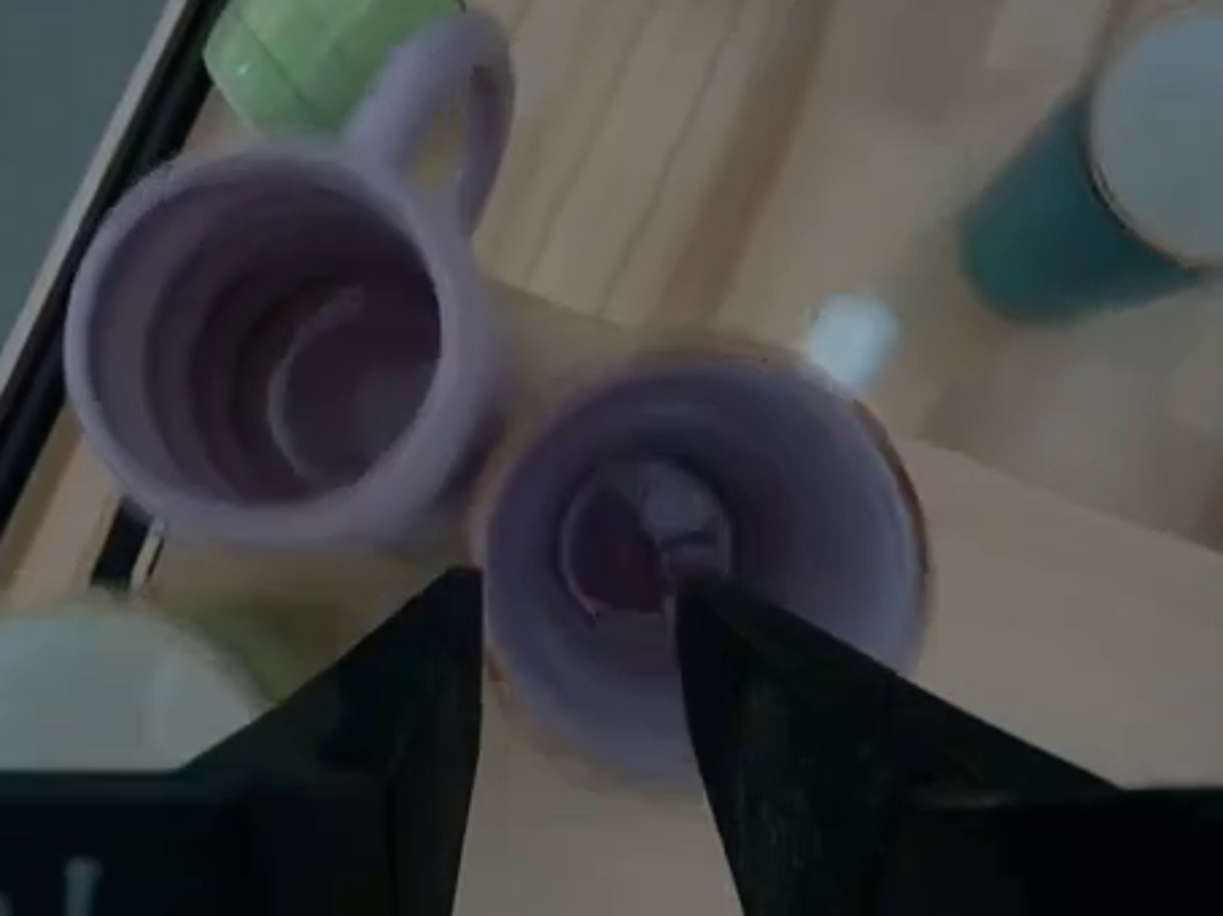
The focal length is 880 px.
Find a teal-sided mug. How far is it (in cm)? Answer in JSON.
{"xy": [1189, 173], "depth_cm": 29.0}
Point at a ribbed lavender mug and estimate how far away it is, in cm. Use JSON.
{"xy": [284, 356], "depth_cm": 23.4}
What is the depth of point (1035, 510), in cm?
25.8
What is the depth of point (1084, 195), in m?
0.304
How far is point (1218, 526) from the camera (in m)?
0.407
